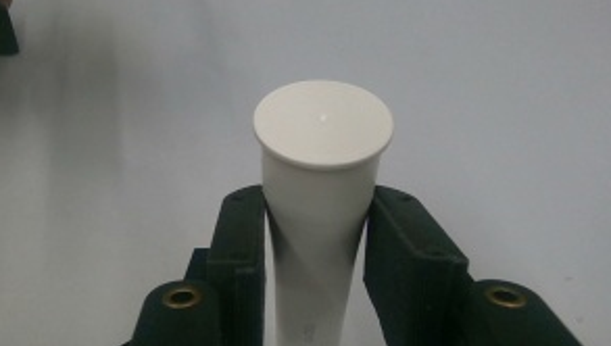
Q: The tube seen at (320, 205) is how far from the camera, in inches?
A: 3.3 in
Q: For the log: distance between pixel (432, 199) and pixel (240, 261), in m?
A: 0.186 m
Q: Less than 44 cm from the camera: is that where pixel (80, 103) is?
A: Yes
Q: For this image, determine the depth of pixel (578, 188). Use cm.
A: 24.7 cm
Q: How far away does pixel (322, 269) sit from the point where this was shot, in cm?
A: 9.7 cm
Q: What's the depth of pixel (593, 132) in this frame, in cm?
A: 27.3 cm
